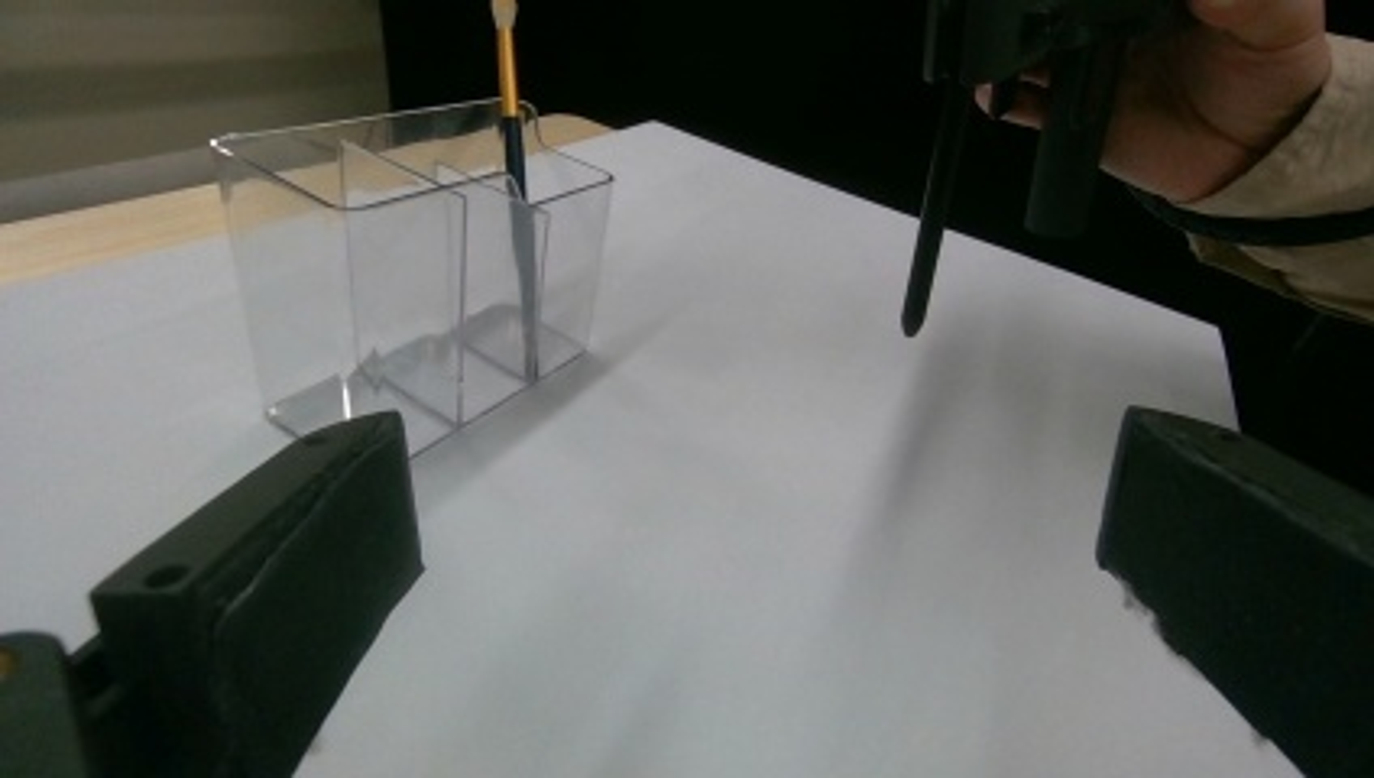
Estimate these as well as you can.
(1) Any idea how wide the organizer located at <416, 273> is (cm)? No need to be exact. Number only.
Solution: 13
